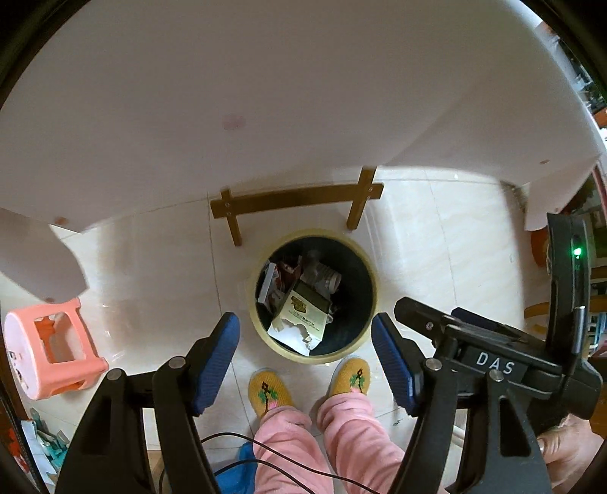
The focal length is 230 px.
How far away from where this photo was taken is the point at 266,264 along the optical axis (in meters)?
0.415

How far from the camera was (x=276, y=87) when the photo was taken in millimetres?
71

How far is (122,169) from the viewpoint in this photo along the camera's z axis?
0.298ft

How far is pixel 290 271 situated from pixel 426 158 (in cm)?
37.2

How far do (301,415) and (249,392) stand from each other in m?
0.155

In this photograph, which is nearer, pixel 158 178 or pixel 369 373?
pixel 158 178

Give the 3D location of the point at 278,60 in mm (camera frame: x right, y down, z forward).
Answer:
(-8, -66, 58)

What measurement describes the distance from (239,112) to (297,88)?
26mm

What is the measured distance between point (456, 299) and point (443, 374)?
2.730ft

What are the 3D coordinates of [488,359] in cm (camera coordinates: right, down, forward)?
(9.5, 5.2, 8.3)

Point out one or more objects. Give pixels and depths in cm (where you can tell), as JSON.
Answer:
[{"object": "white counter", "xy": [265, 95], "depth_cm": 7.5}, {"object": "slippers", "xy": [270, 391], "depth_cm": 53.7}, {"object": "small printed pack", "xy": [265, 285], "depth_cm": 42.7}, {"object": "trailing cable", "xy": [263, 461]}]

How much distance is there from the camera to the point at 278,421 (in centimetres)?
45.2

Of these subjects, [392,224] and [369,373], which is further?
[392,224]

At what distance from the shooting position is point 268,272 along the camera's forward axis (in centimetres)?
43.9

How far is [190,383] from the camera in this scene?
2.59 inches

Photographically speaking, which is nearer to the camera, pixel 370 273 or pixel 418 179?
pixel 370 273

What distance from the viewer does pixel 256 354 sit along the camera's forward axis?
590 mm

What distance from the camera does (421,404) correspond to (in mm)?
59
